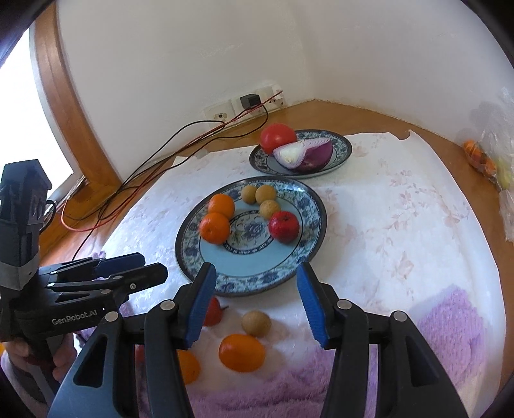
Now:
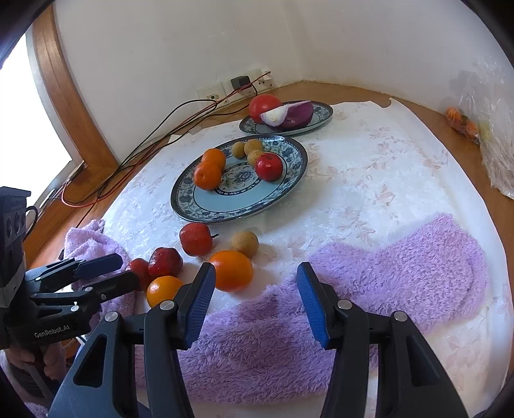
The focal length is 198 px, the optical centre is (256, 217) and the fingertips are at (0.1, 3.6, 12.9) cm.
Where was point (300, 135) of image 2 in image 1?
[317, 178]
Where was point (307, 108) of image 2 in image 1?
[326, 149]
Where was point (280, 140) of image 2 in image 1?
[295, 186]
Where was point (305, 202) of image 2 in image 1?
[321, 272]
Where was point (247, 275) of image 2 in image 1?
[257, 360]
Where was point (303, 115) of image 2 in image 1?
[322, 158]
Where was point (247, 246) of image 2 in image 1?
[260, 329]
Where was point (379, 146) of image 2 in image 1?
[401, 197]
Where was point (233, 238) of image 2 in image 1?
[244, 318]
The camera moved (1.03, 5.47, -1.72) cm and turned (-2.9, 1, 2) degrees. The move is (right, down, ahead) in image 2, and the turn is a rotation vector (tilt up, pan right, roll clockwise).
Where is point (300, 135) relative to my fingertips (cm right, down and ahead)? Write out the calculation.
Same point in image 1: (317, 178)
Lens distortion: too large to triangulate
Depth ≈ 28.9 cm
Right of the camera ≈ 7.1 cm
Down from the camera ≈ -13.0 cm
Offset = (right, down, depth) − fingertips = (7.1, -13.0, 28.9) − (0.1, 3.6, 12.9) = (7.0, -16.6, 16.0) cm
Would the fingertips close on that exact spot? no
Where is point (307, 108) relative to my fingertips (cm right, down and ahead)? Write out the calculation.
Same point in image 1: (326, 149)
Lens distortion: too large to triangulate
Depth ≈ 24.7 cm
Right of the camera ≈ 7.4 cm
Down from the camera ≈ -15.7 cm
Offset = (right, down, depth) − fingertips = (7.4, -15.7, 24.7) − (0.1, 3.6, 12.9) = (7.3, -19.3, 11.8) cm
Would the fingertips close on that exact spot? no
